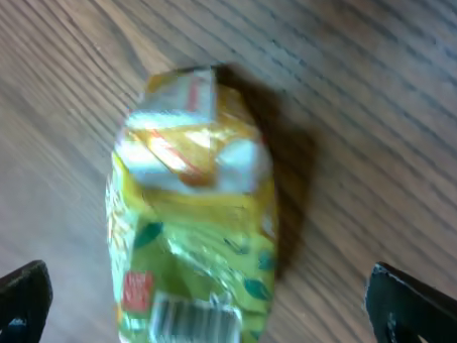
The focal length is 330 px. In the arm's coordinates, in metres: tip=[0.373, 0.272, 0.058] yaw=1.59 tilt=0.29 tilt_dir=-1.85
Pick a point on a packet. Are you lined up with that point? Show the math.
Packet: at (191, 212)
Going straight down, the gripper lands at: (223, 239)
Error right in the image ≈ -0.011 m
Error up in the image ≈ 0.010 m
Image right, in the arm's axes = (cos(yaw), sin(yaw)) = (cos(1.59), sin(1.59)) = (-0.019, 1.000)
Image up, in the arm's axes = (-sin(yaw), cos(yaw)) = (-1.000, -0.019)
Move = error right * image right + error up * image up = -0.011 * (-0.019, 1.000) + 0.010 * (-1.000, -0.019) = (-0.010, -0.011) m
New position = tip + move = (0.373, 0.272) + (-0.010, -0.011) = (0.363, 0.261) m
Distance to move = sqrt((-0.010)^2 + (-0.011)^2) = 0.015 m
Lined up (within 0.02 m)? 0.015 < 0.02, so yes
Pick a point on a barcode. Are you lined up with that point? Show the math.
Barcode: at (191, 319)
Going straight down, the gripper lands at: (223, 239)
Error right in the image ≈ -0.009 m
Error up in the image ≈ -0.029 m
Image right, in the arm's axes = (cos(yaw), sin(yaw)) = (cos(1.59), sin(1.59)) = (-0.019, 1.000)
Image up, in the arm's axes = (-sin(yaw), cos(yaw)) = (-1.000, -0.019)
Move = error right * image right + error up * image up = -0.009 * (-0.019, 1.000) + (-0.029) * (-1.000, -0.019) = (0.029, -0.008) m
New position = tip + move = (0.373, 0.272) + (0.029, -0.008) = (0.402, 0.264) m
Distance to move = sqrt(0.029^2 + (-0.008)^2) = 0.030 m
Lined up (within 0.02 m)? 0.030 >= 0.02, so no
